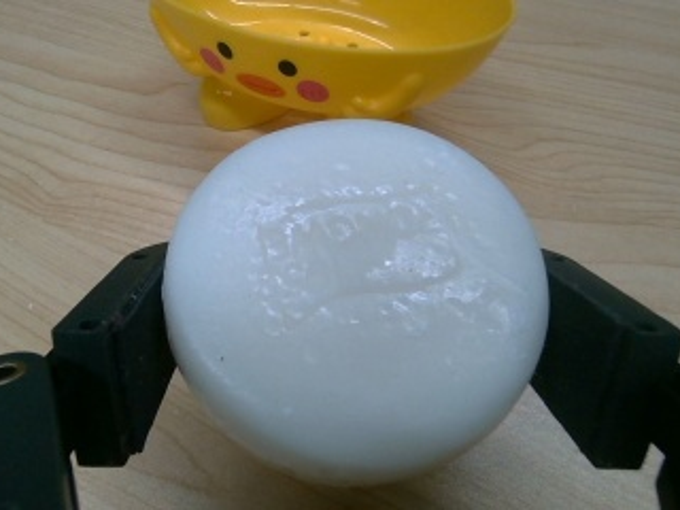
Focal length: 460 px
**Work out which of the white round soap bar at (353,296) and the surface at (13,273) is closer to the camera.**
the white round soap bar at (353,296)

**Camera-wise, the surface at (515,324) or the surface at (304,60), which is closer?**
the surface at (515,324)

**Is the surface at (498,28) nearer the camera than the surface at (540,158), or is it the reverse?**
the surface at (498,28)

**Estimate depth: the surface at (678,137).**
188 mm

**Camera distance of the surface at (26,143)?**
179 mm

